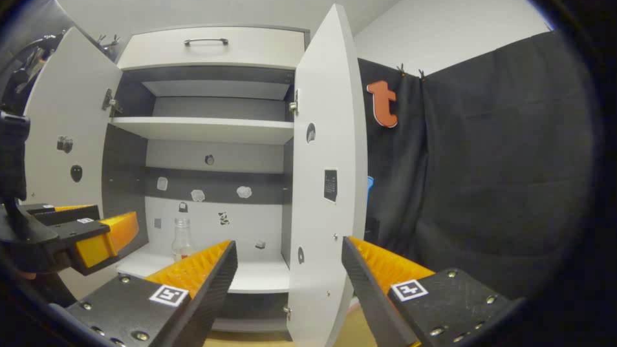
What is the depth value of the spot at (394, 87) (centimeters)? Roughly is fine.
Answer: 99 centimetres or so.
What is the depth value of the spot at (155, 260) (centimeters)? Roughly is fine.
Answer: 48 centimetres or so.
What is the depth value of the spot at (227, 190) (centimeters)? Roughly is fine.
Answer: 66 centimetres or so.
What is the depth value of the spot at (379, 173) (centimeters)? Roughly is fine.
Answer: 95 centimetres or so.
